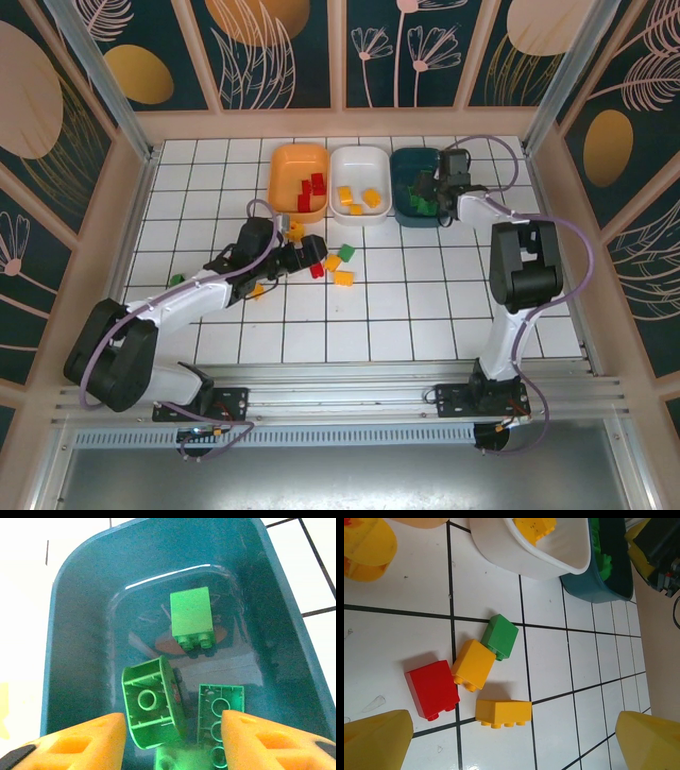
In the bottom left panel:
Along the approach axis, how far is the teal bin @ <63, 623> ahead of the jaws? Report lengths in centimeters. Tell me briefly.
Around 8.8 centimetres forward.

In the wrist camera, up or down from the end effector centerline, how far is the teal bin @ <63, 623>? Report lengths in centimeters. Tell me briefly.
1.5 centimetres up in the tool frame.

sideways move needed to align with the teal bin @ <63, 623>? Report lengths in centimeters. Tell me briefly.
It comes to 8.6 centimetres left.

